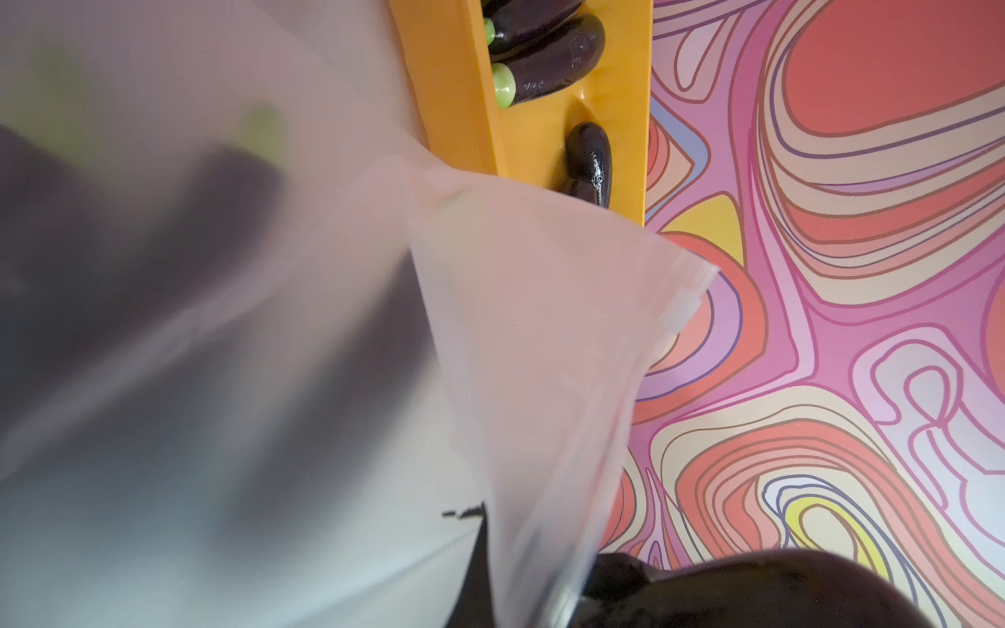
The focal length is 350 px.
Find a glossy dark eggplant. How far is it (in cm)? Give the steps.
Position in the image: (588, 145)
Endpoints: (566, 164), (611, 165)
Span in the image = √((611 - 566)² + (165 - 164)²) = 45 px
True span ≈ 4.6 cm
Distance from the camera = focal length · true span / span in the image = 350 · 4.6 / 45 = 35.8 cm
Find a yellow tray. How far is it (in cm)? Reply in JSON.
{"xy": [462, 123], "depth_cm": 19.1}
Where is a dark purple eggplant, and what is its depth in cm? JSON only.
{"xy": [560, 57], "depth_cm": 26.3}
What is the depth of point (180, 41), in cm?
12.5
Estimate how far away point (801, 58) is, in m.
0.406
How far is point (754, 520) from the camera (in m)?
0.533
